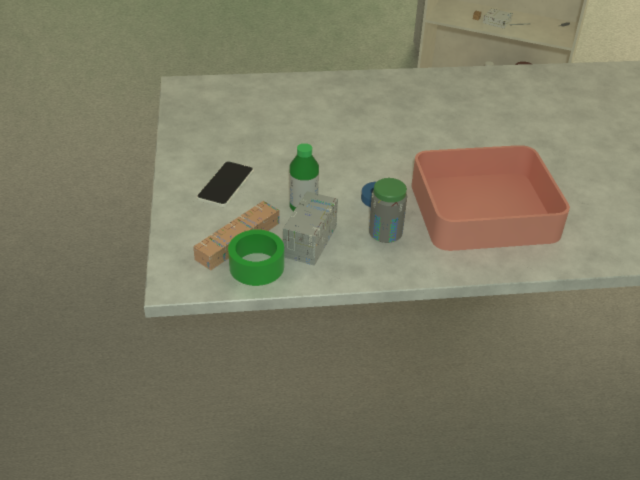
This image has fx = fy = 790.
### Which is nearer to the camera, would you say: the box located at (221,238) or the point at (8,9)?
the box located at (221,238)

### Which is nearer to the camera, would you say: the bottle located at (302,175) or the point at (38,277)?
the bottle located at (302,175)

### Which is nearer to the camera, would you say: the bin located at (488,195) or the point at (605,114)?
the bin located at (488,195)

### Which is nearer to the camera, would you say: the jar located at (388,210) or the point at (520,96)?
the jar located at (388,210)

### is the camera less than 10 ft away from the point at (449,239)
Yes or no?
yes

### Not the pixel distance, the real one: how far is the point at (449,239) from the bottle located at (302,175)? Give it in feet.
1.0 ft

